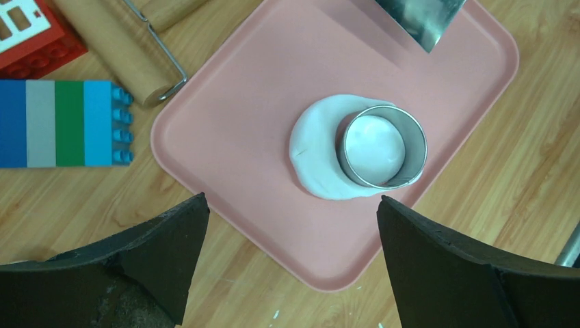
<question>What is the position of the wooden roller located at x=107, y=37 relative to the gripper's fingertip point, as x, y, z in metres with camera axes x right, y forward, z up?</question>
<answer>(-0.141, 0.072, 0.115)</answer>
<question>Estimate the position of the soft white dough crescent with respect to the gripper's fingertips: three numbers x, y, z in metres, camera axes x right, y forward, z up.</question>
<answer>(0.025, 0.101, 0.008)</answer>
